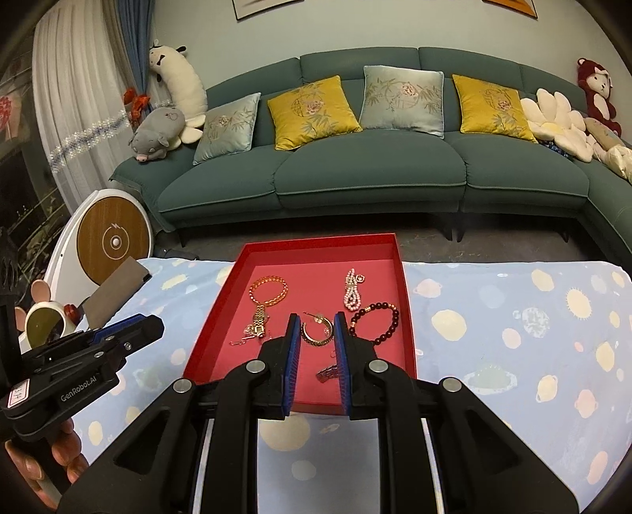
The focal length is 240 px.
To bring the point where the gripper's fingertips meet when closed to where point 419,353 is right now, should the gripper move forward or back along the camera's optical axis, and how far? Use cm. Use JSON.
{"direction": "forward", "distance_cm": 11.3}

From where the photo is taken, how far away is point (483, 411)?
0.163 ft

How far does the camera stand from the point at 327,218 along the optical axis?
1.24 metres

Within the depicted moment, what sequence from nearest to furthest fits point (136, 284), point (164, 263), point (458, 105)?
1. point (136, 284)
2. point (164, 263)
3. point (458, 105)

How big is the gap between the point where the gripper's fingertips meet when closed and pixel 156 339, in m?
0.12

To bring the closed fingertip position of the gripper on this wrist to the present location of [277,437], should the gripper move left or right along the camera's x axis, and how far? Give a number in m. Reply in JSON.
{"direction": "left", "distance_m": 0.041}

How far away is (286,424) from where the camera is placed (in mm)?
208

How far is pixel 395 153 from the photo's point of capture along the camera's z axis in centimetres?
78.9

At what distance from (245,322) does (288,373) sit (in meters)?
0.27

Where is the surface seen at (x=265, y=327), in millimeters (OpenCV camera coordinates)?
(-68, 96, 313)

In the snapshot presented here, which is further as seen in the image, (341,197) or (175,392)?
(341,197)

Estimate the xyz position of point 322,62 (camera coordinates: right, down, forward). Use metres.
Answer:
(0.034, -1.129, 1.084)

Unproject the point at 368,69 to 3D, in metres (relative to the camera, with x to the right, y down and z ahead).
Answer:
(0.276, -0.990, 0.990)

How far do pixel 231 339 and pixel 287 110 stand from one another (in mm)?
1139

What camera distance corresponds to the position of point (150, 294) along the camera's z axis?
407mm

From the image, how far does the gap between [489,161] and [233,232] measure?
1.29 meters

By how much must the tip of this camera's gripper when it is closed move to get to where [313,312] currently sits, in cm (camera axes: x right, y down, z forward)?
(-0.5, 3.9, 19.2)

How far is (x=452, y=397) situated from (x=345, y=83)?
144.1 cm

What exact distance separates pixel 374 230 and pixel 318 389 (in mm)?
929

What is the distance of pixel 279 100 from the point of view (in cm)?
110.3

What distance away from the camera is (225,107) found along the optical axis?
1.18 metres

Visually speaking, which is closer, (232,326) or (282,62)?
(232,326)

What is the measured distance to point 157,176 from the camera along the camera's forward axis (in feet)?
3.51

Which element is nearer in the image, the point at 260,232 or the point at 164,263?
the point at 164,263

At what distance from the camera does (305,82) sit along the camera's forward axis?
1.19 meters

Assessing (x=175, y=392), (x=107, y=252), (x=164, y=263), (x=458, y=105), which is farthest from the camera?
(x=458, y=105)

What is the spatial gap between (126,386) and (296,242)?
370 millimetres
